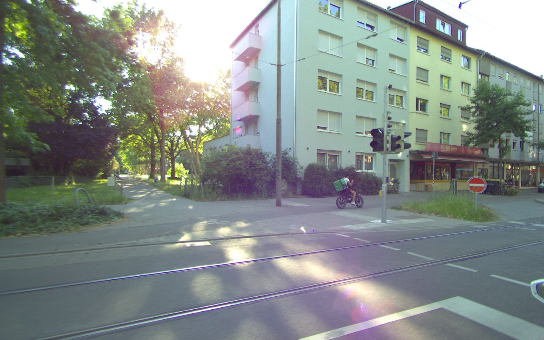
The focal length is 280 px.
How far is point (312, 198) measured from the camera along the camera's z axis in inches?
656

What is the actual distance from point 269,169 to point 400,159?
14.1 metres

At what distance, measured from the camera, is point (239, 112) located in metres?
24.9

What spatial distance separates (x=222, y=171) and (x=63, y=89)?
802cm

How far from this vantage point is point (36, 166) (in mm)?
23315

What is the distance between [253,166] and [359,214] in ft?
25.2

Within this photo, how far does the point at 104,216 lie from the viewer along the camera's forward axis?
8.90 meters

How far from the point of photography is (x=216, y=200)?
46.9 ft

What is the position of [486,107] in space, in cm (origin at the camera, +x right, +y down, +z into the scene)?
(1910, -555, 2504)

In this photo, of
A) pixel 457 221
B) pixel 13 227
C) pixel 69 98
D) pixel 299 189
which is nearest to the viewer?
pixel 13 227

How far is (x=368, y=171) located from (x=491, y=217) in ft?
41.7

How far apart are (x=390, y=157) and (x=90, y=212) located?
78.0ft

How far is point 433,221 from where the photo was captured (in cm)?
952

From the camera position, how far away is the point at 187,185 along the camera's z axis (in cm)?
1627

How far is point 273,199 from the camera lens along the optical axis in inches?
596

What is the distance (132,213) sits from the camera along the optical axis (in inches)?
396

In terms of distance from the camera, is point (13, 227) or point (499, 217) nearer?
point (13, 227)

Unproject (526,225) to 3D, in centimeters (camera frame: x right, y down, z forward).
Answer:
(776, 160, 859)

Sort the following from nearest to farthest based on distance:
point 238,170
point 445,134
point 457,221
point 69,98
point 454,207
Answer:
1. point 457,221
2. point 454,207
3. point 238,170
4. point 69,98
5. point 445,134

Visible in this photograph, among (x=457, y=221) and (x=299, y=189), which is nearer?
(x=457, y=221)

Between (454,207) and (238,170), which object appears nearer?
(454,207)

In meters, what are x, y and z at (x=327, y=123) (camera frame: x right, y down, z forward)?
(4.01, -3.53, 21.03)

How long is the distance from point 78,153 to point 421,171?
30.9m
